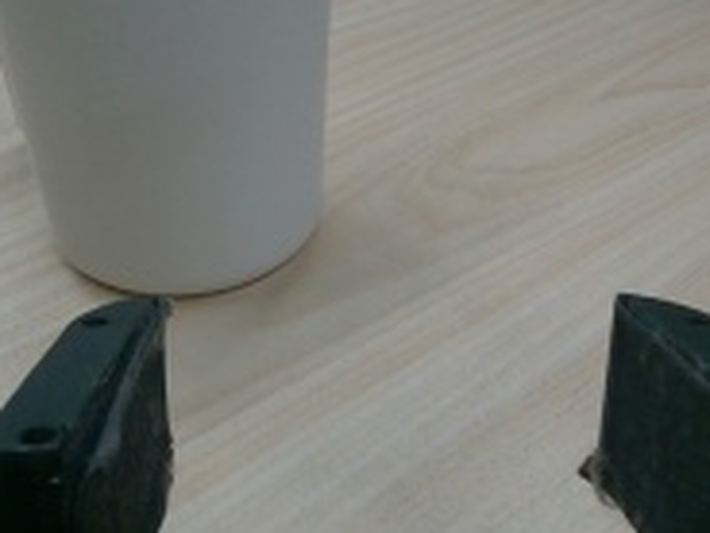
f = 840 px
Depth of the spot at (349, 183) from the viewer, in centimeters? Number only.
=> 23.7
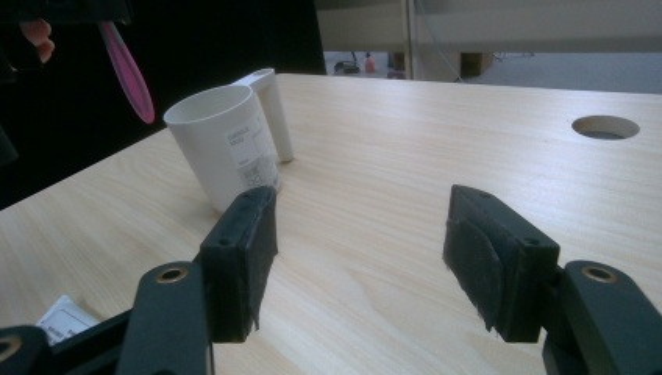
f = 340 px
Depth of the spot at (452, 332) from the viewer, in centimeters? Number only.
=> 18.3
